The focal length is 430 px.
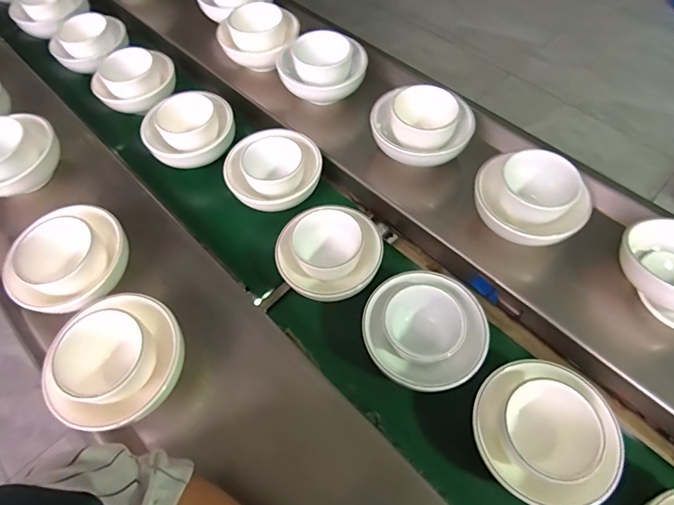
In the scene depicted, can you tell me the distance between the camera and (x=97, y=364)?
0.397 metres

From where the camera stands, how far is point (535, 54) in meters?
1.989

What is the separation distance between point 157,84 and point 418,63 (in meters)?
1.602

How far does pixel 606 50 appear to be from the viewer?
1.966 metres

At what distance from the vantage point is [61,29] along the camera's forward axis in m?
0.674

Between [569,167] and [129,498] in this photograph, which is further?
[569,167]

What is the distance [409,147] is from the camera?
50.3 centimetres

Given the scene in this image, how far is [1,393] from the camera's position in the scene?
1377 mm

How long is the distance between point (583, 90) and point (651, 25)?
1.916 feet

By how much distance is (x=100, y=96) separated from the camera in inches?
24.22

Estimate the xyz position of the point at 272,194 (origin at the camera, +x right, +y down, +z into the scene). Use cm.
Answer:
(-7.8, -7.0, 51.7)

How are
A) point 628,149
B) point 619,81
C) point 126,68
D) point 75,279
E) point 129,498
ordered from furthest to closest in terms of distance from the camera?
1. point 619,81
2. point 628,149
3. point 126,68
4. point 75,279
5. point 129,498

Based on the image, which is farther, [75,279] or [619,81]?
[619,81]

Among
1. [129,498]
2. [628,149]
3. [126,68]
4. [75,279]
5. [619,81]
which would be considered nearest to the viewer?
[129,498]

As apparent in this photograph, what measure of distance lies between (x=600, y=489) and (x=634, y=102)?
1.963m

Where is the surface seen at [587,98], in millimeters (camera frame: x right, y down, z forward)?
(1060, -653, 1819)

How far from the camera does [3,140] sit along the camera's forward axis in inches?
19.66

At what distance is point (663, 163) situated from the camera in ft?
5.354

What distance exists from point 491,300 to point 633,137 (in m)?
1.659

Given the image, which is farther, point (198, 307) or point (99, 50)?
point (99, 50)

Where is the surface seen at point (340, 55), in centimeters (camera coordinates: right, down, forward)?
(0.5, -25.5, 55.7)

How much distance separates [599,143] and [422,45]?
90.8 cm

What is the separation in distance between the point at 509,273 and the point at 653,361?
0.552 ft
